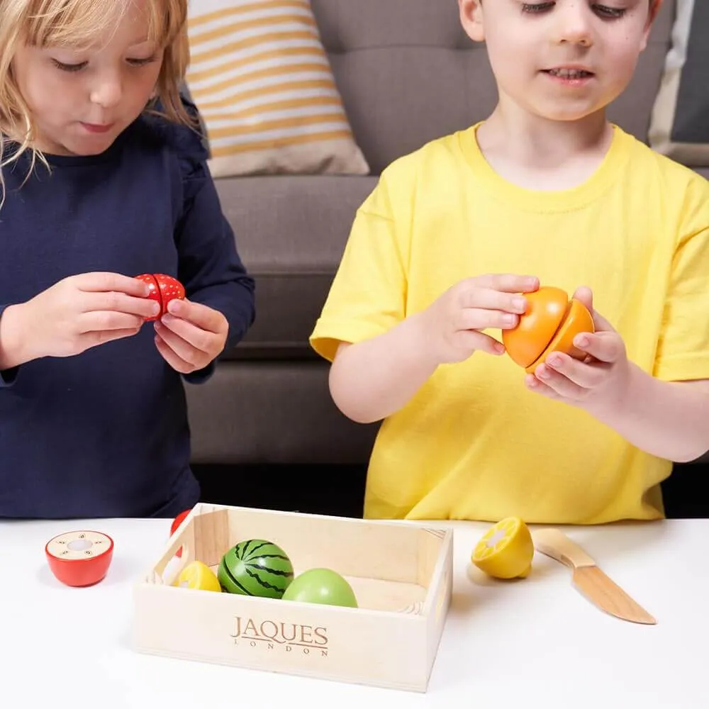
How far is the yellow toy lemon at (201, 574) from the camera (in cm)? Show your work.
Opposite edges: (174, 582), (221, 588)
Real size across the view ~ 3.5 cm
Size in the image = sqrt((221 - 174)**2 + (588 - 582)**2) = 47 px
Focal length ~ 980 px
Distance from the camera = focal length * real size / size in the image = 980 * 3.5 / 47 = 73.0 cm
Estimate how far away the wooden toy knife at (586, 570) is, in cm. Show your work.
Opposite edges: (538, 528), (637, 623)
Real size across the view ~ 11.3 cm
Size in the image = sqrt((637 - 538)**2 + (623 - 528)**2) = 137 px
Distance from the camera = focal length * real size / size in the image = 980 * 11.3 / 137 = 80.8 cm
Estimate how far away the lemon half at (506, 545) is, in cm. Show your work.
Opposite edges: (471, 552), (534, 552)
Real size across the view ~ 5.1 cm
Size in the image = 534 - 471 = 63 px
Distance from the camera = focal length * real size / size in the image = 980 * 5.1 / 63 = 79.3 cm
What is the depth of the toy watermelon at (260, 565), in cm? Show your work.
Opposite edges: (217, 572), (294, 573)
Real size across the view ~ 5.8 cm
Size in the image = sqrt((294 - 217)**2 + (573 - 572)**2) = 77 px
Distance from the camera = focal length * real size / size in the image = 980 * 5.8 / 77 = 73.8 cm
